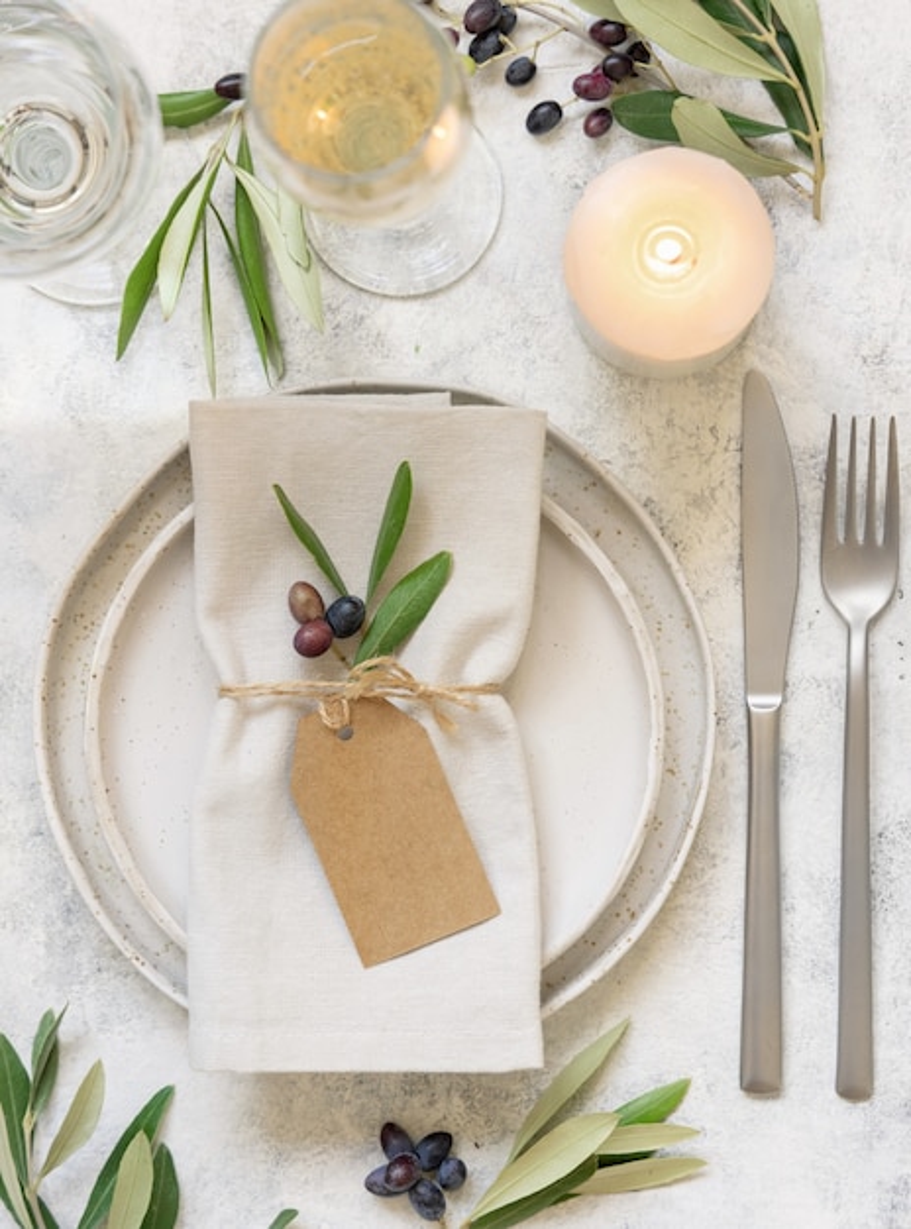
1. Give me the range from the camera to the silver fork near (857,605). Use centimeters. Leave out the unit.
73.9
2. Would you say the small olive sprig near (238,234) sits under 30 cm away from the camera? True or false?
False
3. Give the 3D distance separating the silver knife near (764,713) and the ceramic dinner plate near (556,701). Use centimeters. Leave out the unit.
6.9
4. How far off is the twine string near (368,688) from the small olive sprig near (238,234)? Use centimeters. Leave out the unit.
15.9
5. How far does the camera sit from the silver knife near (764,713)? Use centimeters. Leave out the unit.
73.4
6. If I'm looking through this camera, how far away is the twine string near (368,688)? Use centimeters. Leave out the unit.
71.0
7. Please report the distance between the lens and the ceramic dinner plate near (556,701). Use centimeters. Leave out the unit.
73.6
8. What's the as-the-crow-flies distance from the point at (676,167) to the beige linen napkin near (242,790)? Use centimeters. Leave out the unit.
24.2
